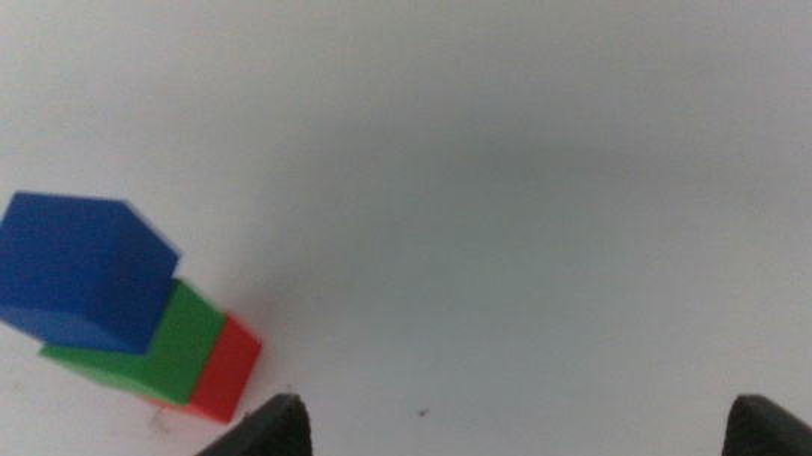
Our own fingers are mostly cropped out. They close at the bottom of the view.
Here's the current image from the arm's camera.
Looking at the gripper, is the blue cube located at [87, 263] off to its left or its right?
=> Relative to the gripper, the blue cube located at [87, 263] is on the left.
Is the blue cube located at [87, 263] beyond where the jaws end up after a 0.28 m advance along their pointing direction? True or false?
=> False
